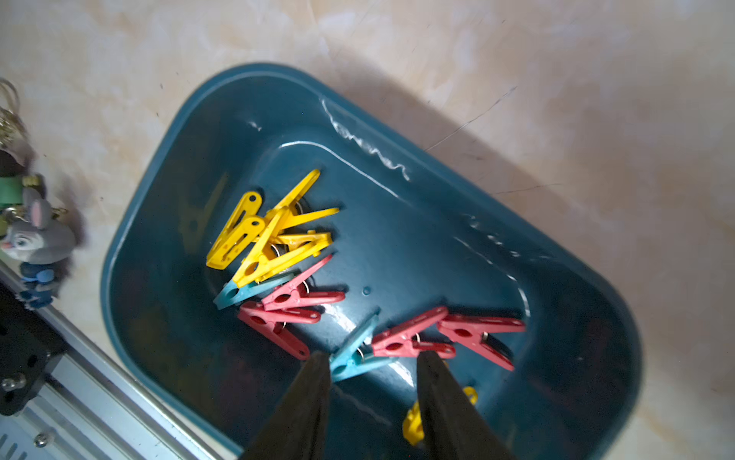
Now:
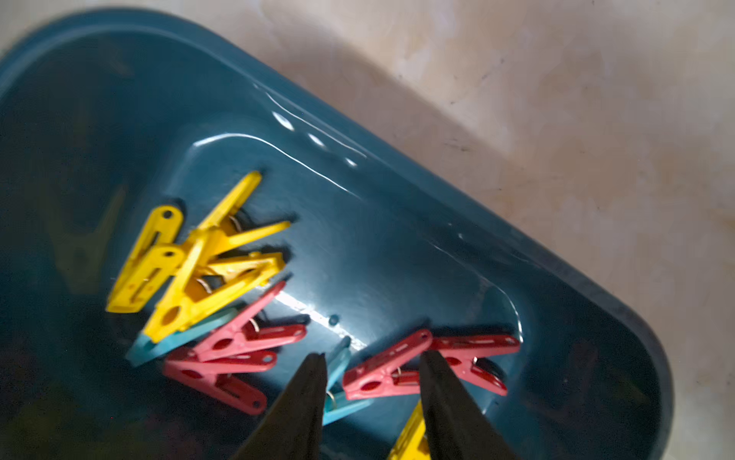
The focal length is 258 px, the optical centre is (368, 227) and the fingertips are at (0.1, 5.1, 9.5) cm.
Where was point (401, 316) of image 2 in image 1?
[422, 293]
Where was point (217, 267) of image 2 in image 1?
[284, 238]
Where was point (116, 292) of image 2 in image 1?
[214, 251]
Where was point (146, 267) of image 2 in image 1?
[238, 232]
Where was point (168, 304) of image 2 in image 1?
[250, 260]
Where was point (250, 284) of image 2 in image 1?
[308, 251]
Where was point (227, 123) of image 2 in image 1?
[300, 133]
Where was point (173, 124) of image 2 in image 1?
[264, 135]
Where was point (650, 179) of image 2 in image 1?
[651, 190]
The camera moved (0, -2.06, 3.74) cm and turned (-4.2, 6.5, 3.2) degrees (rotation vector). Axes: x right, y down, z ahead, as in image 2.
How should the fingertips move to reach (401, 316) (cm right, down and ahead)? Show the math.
Match in image 1: (422, 293)
Lens distortion: small
Without the rotation = (422, 293) rotated by (4.2, -6.5, -3.2) degrees = (394, 270)
Parallax in y = 270 − 316 = -46 px
Pixels from centre = 270 − 227 = 43 px
Depth = (focal length × move down − pixels from centre × move ahead) / parallax = (258 × (-2.06) − 43 × 3.74) / (-46) = (-531.48 − 160.82) / (-46) = -692.3 / (-46) = 15.0 cm
Right of the camera ≈ 1.9 cm
Down from the camera ≈ 4.9 cm
Offset = (right, down, depth) − fingertips = (1.9, 4.9, 15.0) − (0.1, 5.1, 9.5) = (1.8, -0.2, 5.5) cm
Between the fingers? no
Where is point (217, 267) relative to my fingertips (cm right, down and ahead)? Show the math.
Match in image 1: (284, 238)
Lens distortion: small
Without the rotation = (284, 238) rotated by (4.2, -6.5, -3.2) degrees = (251, 225)
Parallax in y = 225 − 267 = -42 px
Pixels from centre = 225 − 227 = -2 px
Depth = (focal length × move down − pixels from centre × move ahead) / parallax = (258 × (-2.06) − (-2) × 3.74) / (-42) = (-531.48 − (-7.48)) / (-42) = -524 / (-42) = 12.5 cm
Right of the camera ≈ -7.4 cm
Down from the camera ≈ 1.8 cm
Offset = (right, down, depth) − fingertips = (-7.4, 1.8, 12.5) − (0.1, 5.1, 9.5) = (-7.5, -3.3, 3.0) cm
Between the fingers? no
